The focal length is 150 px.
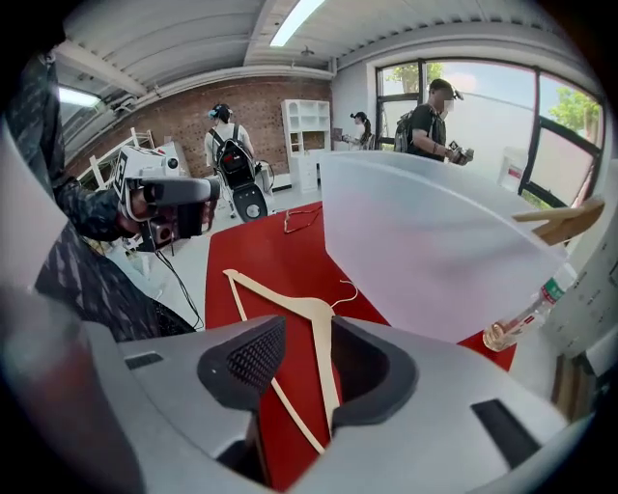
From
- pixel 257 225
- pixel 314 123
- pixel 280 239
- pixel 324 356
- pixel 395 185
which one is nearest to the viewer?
pixel 395 185

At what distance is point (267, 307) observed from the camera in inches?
10.87

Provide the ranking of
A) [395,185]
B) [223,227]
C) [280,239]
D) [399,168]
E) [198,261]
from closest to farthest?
1. [395,185]
2. [399,168]
3. [280,239]
4. [198,261]
5. [223,227]

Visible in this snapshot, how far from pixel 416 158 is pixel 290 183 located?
12.129ft

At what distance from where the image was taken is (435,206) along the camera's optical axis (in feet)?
0.32

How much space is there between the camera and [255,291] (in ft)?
0.98

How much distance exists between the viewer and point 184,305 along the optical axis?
4.002ft

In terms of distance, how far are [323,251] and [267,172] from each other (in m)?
2.91

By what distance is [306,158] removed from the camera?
9.201ft

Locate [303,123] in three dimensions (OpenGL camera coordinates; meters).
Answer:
(-0.098, 2.687, -2.651)

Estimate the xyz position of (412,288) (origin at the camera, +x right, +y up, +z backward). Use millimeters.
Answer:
(130, -54, -156)

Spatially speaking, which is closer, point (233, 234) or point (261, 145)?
point (233, 234)

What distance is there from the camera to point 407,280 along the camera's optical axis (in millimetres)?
161

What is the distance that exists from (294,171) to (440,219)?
138.90 inches

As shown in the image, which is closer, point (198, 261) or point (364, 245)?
point (364, 245)

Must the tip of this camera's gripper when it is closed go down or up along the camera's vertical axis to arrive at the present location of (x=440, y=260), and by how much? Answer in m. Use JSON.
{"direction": "up", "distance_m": 0.039}

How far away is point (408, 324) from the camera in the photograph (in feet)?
0.59

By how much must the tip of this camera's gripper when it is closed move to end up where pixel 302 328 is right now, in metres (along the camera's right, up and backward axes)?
(-0.003, -0.094, -0.133)

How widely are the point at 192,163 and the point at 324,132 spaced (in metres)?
3.12

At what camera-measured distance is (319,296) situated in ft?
0.94

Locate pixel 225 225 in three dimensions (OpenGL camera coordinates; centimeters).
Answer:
(-144.4, 35.5, -234.9)

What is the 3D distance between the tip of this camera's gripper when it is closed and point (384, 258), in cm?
14.2

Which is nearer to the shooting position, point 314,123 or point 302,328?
point 302,328

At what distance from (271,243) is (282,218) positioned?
155mm

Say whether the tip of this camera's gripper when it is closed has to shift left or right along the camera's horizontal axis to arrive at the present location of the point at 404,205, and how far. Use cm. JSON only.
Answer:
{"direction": "right", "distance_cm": 10.3}

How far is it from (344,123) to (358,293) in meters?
3.97

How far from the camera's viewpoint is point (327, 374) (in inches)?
6.67
